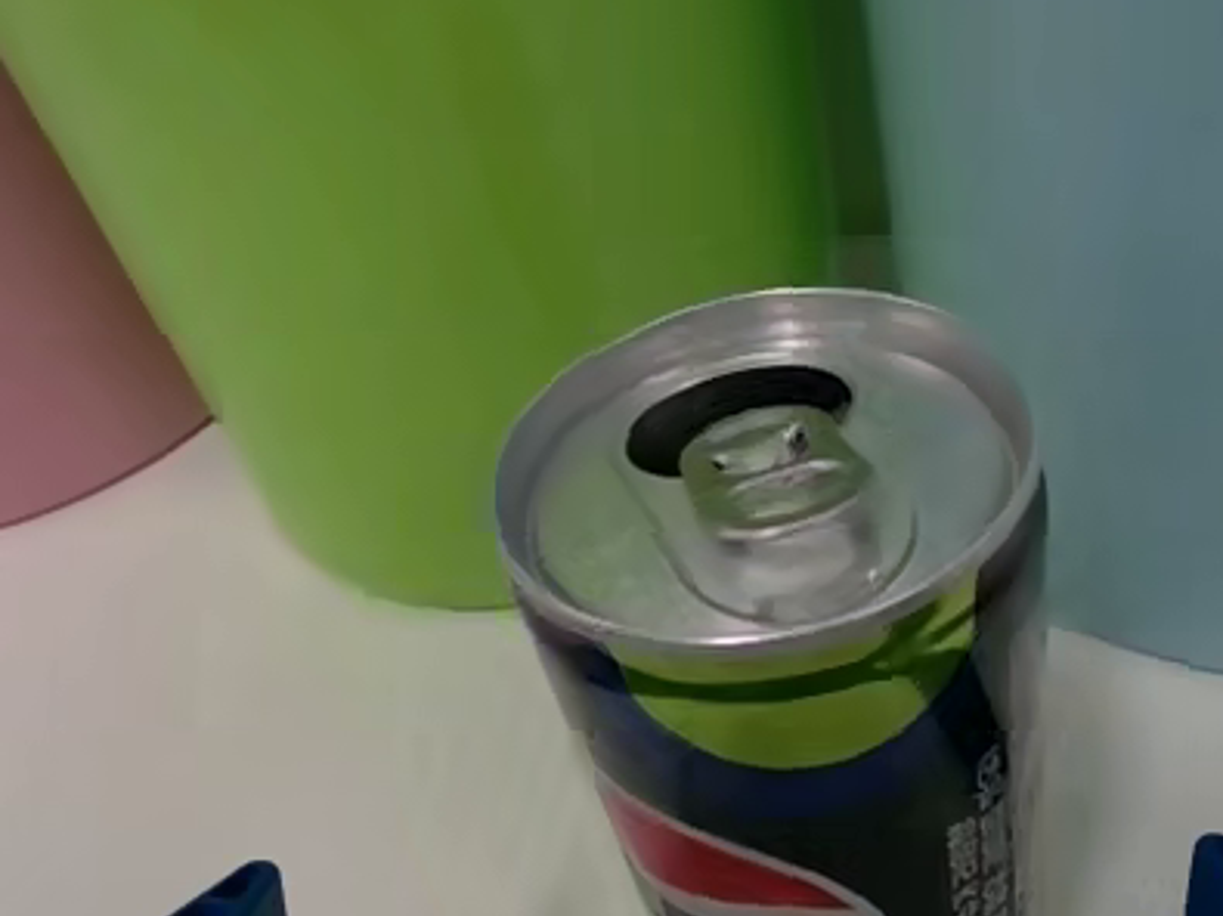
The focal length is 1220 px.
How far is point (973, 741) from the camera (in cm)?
11.0
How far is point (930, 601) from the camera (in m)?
0.098
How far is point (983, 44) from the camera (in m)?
0.166
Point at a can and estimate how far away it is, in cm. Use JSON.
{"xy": [797, 617], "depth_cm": 9.8}
